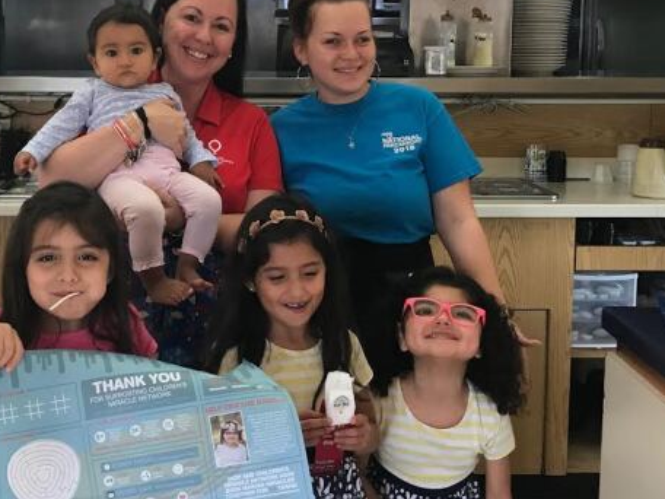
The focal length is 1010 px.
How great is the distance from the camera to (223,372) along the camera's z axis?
1754 mm

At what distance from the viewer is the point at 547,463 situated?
3.37 metres

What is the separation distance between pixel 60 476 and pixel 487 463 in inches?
32.1

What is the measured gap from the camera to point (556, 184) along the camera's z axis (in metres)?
3.77

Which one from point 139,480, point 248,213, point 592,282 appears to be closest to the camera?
point 139,480

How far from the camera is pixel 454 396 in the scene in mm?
1919

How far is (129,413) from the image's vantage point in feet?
4.96

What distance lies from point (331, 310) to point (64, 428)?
536 mm

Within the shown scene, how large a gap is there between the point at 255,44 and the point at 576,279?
303cm

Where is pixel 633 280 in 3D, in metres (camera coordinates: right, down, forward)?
(0.96, 0.09, 3.38)

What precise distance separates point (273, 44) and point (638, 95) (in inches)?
98.9

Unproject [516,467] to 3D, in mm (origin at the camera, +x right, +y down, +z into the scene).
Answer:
(582, 691, 3372)

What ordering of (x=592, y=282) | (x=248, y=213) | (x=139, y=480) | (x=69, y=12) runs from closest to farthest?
(x=139, y=480), (x=248, y=213), (x=592, y=282), (x=69, y=12)

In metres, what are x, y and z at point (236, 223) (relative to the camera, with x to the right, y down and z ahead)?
(-0.18, -0.05, 1.94)

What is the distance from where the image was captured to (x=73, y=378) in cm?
151

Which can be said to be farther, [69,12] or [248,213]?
[69,12]

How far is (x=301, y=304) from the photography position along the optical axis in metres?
1.76

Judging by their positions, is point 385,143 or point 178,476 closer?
point 178,476

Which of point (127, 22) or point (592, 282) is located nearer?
point (127, 22)

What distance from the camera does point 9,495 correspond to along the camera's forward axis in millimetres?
1446

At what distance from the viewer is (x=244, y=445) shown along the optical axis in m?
1.53

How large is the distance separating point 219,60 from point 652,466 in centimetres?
105

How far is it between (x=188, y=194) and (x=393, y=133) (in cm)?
42
